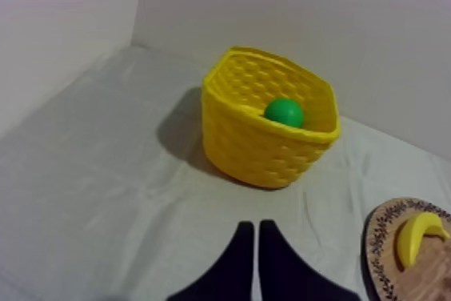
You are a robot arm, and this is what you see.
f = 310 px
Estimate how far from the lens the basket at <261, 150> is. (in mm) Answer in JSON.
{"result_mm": 374}
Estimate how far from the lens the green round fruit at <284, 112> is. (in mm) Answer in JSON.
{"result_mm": 478}
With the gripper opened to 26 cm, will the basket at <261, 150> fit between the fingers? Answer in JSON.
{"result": true}
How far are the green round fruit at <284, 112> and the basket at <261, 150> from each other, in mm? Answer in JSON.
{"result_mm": 126}
